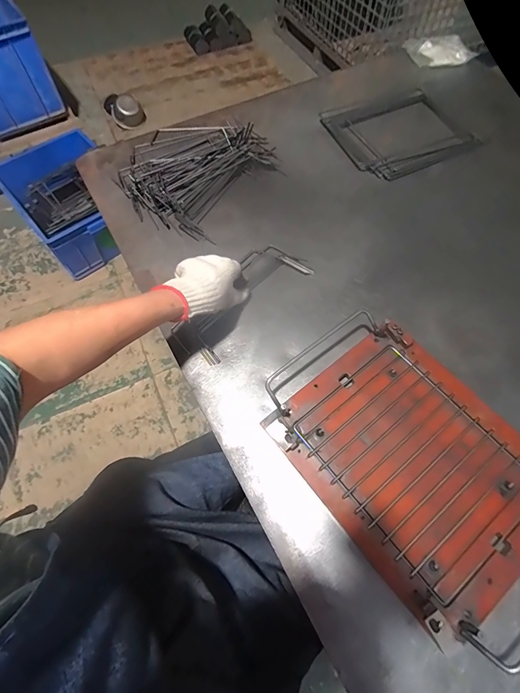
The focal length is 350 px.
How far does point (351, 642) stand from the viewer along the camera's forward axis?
360 millimetres

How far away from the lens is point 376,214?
2.051 feet

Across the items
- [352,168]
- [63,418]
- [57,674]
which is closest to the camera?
[57,674]

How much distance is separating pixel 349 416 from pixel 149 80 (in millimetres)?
2132

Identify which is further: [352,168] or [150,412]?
[150,412]

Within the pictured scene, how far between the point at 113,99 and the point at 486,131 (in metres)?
1.65

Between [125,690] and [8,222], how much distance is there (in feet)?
6.32

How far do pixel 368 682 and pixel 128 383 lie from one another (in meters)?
1.08

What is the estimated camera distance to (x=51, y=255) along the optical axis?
1505mm

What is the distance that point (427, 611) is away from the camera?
35.0 cm

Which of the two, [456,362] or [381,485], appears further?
[456,362]

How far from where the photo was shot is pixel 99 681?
21.8cm

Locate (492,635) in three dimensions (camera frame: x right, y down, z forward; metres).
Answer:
(0.244, 0.303, 0.366)

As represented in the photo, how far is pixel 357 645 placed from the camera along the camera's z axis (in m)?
0.36

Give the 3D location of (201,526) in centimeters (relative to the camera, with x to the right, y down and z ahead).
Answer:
(-8.2, 25.6, 49.6)

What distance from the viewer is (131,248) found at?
0.59 meters

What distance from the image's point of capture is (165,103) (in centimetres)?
174.0

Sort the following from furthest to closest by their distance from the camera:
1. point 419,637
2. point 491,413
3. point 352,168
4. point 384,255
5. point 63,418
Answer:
point 63,418
point 352,168
point 384,255
point 491,413
point 419,637

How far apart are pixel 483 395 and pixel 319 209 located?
0.40m

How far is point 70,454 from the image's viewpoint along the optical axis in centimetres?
112.0

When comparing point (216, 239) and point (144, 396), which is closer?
point (216, 239)

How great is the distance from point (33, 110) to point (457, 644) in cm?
231.2

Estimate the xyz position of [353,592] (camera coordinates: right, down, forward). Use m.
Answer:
(0.101, 0.267, 0.379)
